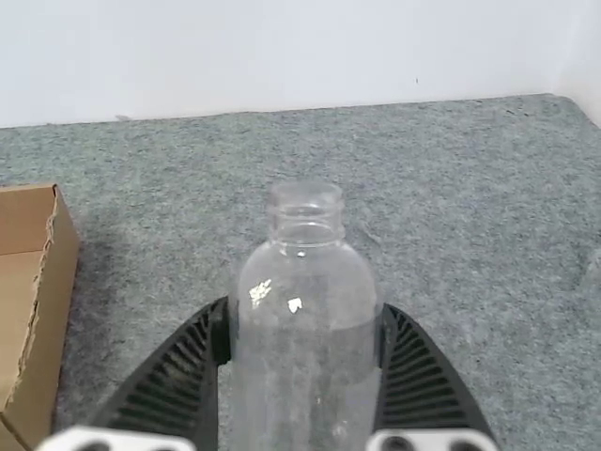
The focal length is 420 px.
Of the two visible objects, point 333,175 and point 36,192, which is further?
point 333,175

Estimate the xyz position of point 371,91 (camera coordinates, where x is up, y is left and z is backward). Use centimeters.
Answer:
(14.1, -6.5, -44.4)

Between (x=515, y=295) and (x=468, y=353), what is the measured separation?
2.41 inches

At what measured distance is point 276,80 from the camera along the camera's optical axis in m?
0.415

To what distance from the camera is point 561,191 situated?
36.4cm

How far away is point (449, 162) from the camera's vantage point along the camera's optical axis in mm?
385

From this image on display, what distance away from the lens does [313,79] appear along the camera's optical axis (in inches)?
16.60

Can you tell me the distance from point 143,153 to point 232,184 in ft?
0.293

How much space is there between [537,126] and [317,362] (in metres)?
0.427

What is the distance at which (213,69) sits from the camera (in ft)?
1.301

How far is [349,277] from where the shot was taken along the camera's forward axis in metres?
0.120

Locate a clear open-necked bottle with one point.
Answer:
[302, 283]

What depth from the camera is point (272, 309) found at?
11.4 centimetres

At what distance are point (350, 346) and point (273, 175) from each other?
25.5 centimetres

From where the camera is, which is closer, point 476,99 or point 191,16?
point 191,16

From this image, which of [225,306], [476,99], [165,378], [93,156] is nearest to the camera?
[165,378]

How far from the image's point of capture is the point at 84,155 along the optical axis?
0.361 meters

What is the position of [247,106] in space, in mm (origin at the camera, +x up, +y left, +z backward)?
(120, 62, -426)
